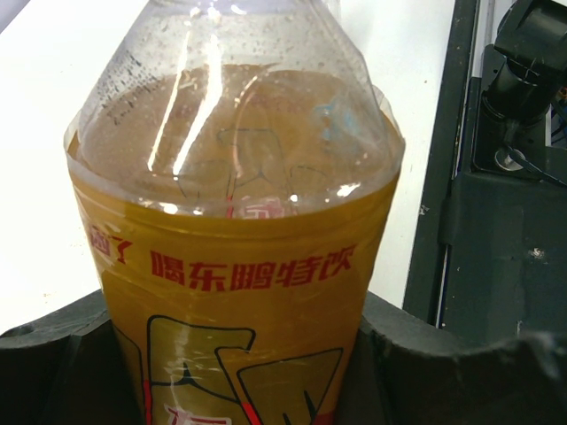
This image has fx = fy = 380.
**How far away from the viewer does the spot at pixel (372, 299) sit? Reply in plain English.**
The spot at pixel (372, 299) lies at roughly 10.4 centimetres from the camera.

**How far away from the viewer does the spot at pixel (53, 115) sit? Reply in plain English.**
The spot at pixel (53, 115) lies at roughly 51.5 centimetres from the camera.

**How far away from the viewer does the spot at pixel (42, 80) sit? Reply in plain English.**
The spot at pixel (42, 80) lies at roughly 55.1 centimetres from the camera.

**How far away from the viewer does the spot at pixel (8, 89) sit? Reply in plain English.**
The spot at pixel (8, 89) lies at roughly 54.6 centimetres from the camera.

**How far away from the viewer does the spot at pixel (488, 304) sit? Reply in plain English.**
The spot at pixel (488, 304) lies at roughly 36.2 centimetres from the camera.

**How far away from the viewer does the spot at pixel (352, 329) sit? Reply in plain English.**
The spot at pixel (352, 329) lies at roughly 8.2 centimetres from the camera.

